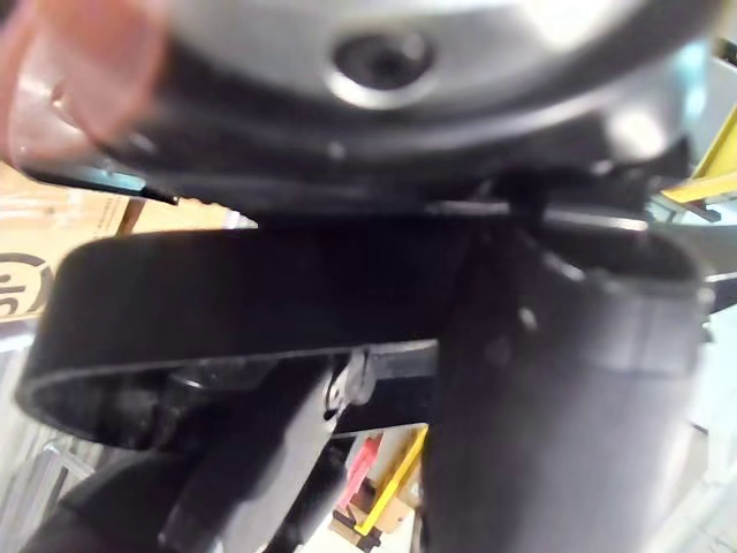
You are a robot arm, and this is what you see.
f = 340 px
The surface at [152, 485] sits 7.7 centimeters from the camera.
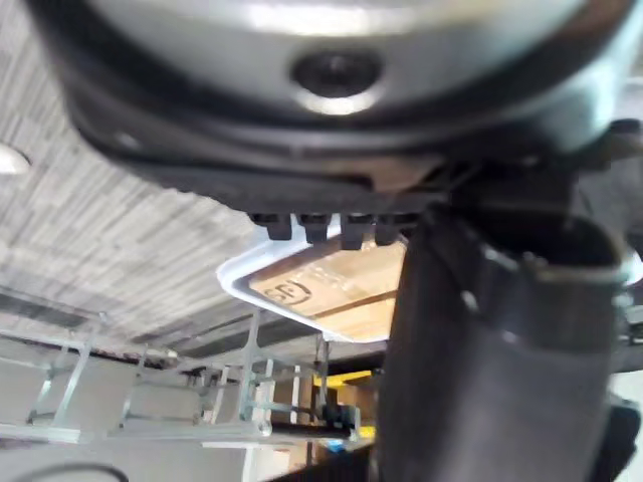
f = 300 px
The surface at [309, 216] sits 9.9 centimeters from the camera.
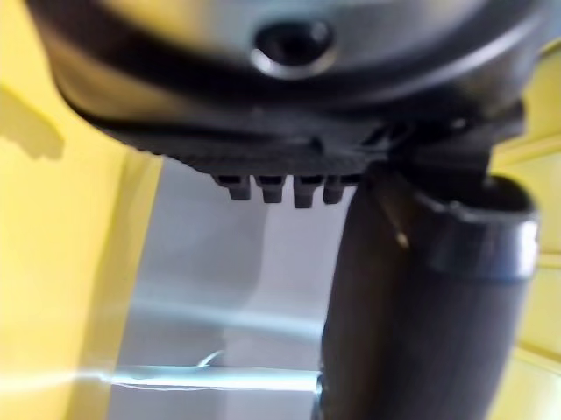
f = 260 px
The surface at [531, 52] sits 4.3 centimeters from the camera.
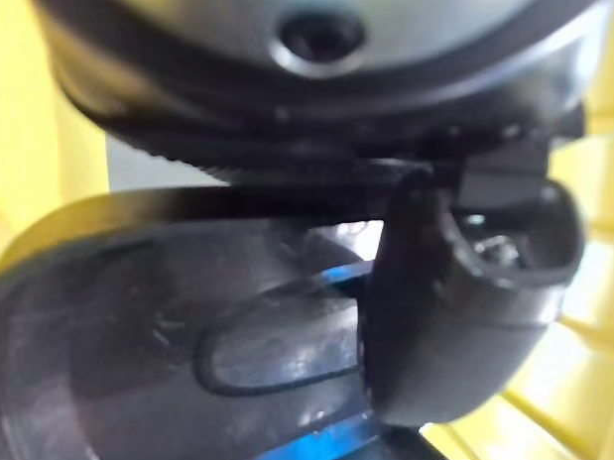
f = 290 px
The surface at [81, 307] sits 9.2 centimeters from the camera.
